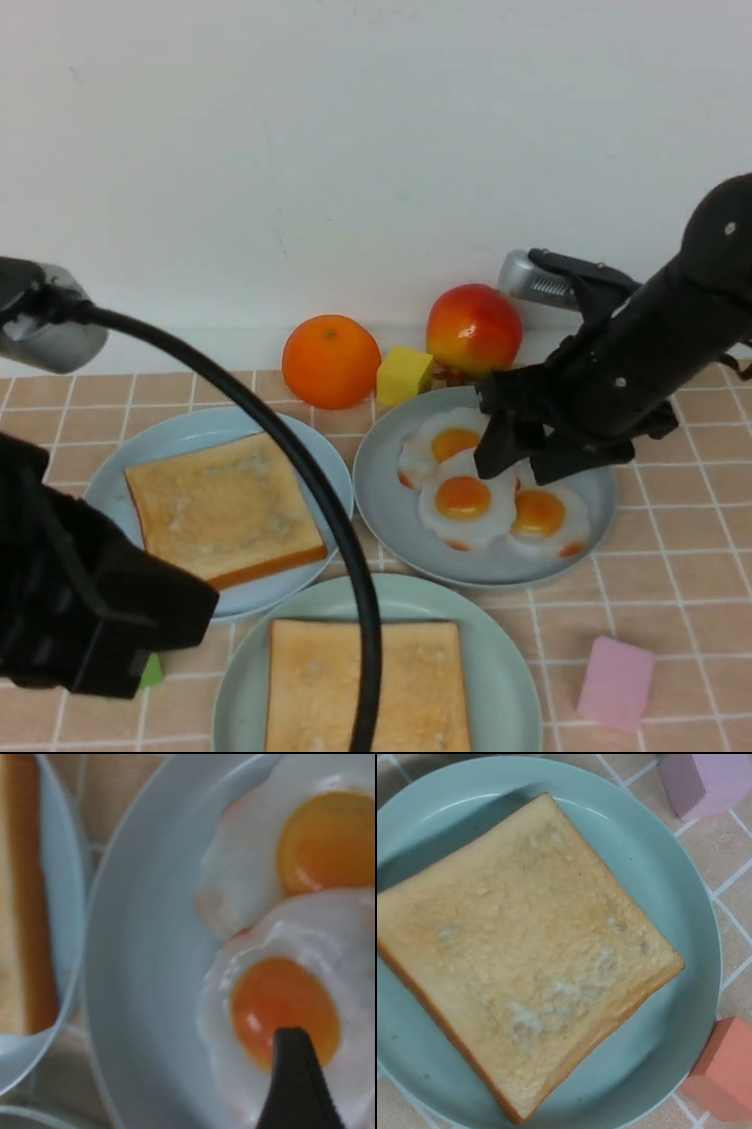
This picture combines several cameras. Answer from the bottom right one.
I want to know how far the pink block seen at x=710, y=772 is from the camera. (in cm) About 38.3 cm from the camera.
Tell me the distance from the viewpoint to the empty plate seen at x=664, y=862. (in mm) I'd say 380 mm.
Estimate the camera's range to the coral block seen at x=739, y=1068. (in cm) It's about 33.4 cm away.
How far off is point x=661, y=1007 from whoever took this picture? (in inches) It's about 14.5 in away.
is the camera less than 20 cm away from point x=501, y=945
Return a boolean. false
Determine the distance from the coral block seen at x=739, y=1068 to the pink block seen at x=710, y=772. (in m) About 0.159 m, straight-line.
